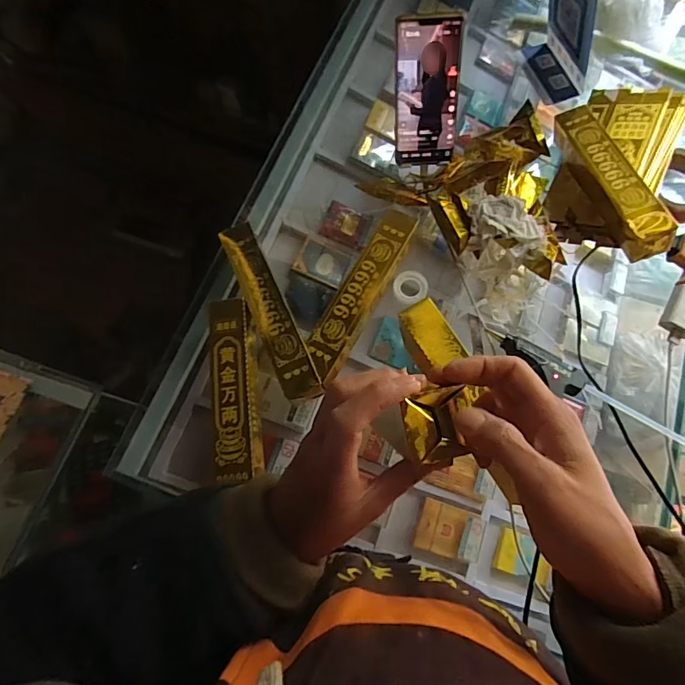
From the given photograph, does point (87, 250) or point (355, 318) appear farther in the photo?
point (87, 250)

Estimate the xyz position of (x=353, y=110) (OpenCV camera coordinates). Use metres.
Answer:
(0.020, -0.352, 0.655)

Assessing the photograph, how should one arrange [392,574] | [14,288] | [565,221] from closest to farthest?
[392,574] → [565,221] → [14,288]

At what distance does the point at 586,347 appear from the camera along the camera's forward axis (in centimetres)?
68.2

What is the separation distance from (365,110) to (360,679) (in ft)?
2.254

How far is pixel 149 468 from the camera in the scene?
20.17 inches

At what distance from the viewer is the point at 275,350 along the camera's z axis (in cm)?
47.9

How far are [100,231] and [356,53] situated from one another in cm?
123.1

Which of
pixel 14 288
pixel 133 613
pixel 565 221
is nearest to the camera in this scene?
pixel 133 613

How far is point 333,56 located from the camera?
26.36 inches

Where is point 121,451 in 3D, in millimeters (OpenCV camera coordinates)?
(-250, 124, 513)

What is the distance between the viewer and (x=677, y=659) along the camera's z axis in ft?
0.657

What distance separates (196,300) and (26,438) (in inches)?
16.86

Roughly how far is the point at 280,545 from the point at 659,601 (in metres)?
0.208

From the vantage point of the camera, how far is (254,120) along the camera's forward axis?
1168mm

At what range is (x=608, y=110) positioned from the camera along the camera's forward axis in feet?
1.869

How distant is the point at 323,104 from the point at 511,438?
59.8 cm

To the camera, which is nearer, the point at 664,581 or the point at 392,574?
the point at 664,581

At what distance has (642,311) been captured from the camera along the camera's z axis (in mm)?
691

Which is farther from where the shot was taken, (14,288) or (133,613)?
(14,288)

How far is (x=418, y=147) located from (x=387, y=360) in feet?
0.916

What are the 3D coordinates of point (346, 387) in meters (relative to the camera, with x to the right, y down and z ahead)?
(0.003, 0.025, 0.241)

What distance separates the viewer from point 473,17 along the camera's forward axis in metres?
0.736
